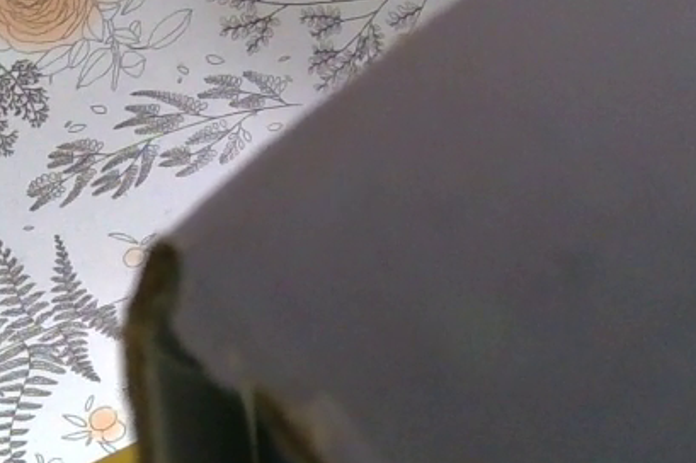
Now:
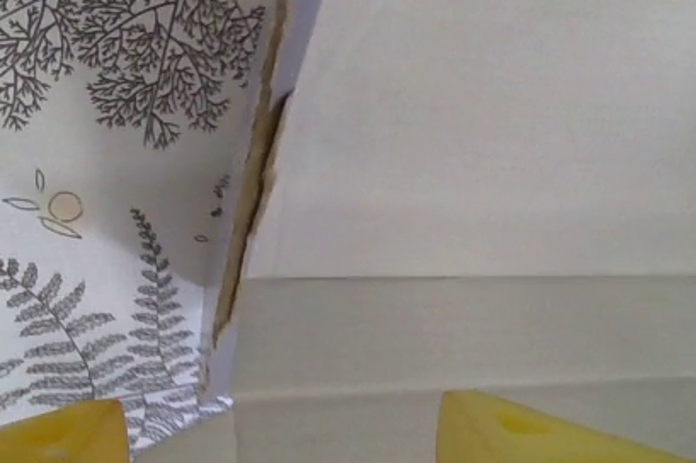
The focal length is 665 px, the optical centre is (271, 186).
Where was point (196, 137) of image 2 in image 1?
[1, 162]
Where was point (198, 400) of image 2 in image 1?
[64, 335]
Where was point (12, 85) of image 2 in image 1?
out of view
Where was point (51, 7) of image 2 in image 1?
out of view
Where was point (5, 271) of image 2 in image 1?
out of view
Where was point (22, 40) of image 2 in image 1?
out of view
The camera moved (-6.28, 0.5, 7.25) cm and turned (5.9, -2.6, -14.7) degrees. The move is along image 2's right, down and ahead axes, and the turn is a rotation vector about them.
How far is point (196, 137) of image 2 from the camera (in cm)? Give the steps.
Match in image 1: (1, 162)
Lens distortion: small
With the camera's turn undone = (1, 162) rotated by (-5.9, 2.6, 14.7) degrees = (42, 167)
Disparity in x = 42 − 196 = -154 px
Pixels from centre = 42 − 271 = -229 px
Depth = (focal length × move right − pixels from centre × move ahead) / disparity = (665 × (-6.28) − (-229) × 7.25) / (-154) = (-4176.2 − (-1660.25)) / (-154) = -2515.95 / (-154) = 16.3 cm
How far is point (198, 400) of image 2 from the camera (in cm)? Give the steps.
Match in image 1: (64, 335)
Lens distortion: small
With the camera's turn undone = (64, 335) rotated by (-5.9, 2.6, 14.7) degrees = (52, 350)
Disparity in x = 52 − 198 = -146 px
Pixels from centre = 52 − 271 = -219 px
Depth = (focal length × move right − pixels from centre × move ahead) / disparity = (665 × (-6.28) − (-219) × 7.25) / (-146) = (-4176.2 − (-1587.75)) / (-146) = -2588.45 / (-146) = 17.7 cm
